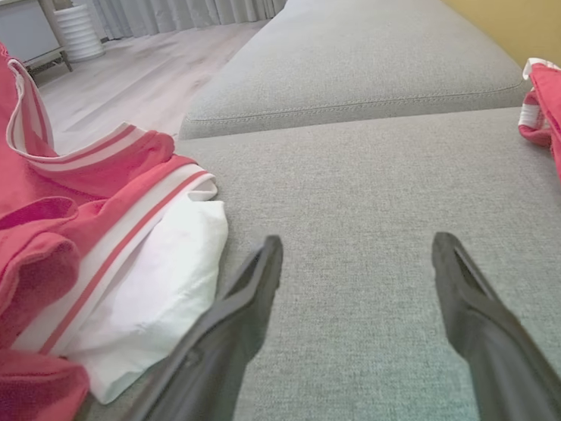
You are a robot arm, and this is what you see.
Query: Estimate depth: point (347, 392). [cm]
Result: 14.2 cm from the camera.
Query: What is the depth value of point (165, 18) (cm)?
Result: Somewhere near 362.4 cm.
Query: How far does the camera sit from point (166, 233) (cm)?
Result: That's 22.1 cm.
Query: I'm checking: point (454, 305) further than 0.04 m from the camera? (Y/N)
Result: Y
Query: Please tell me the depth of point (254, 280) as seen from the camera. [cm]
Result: Its depth is about 9.1 cm.
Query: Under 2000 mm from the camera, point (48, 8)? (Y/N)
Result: N
